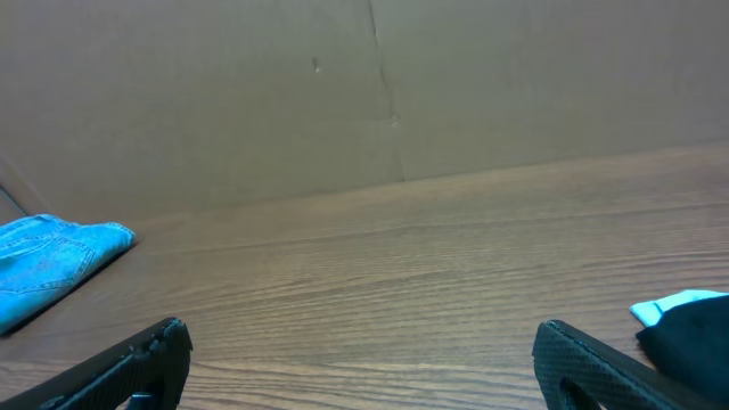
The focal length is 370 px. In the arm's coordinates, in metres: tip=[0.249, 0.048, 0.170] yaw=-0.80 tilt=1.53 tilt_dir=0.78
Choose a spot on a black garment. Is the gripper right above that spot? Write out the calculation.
Black garment: at (685, 343)
Going straight down, the gripper lands: below the picture
Error right in the picture ≈ 0.177 m
Error up in the picture ≈ 0.104 m
Picture right, in the arm's axes = (cos(yaw), sin(yaw)) = (cos(-0.80), sin(-0.80)) = (0.697, -0.717)
Picture up, in the arm's axes = (-sin(yaw), cos(yaw)) = (0.717, 0.697)
Move = error right * picture right + error up * picture up = 0.177 * (0.697, -0.717) + 0.104 * (0.717, 0.697) = (0.198, -0.054) m
New position = tip + move = (0.249, 0.048) + (0.198, -0.054) = (0.447, -0.006) m
Distance to move = sqrt(0.198^2 + (-0.054)^2) = 0.205 m
Lined up (within 0.02 m)? 0.205 >= 0.02, so no
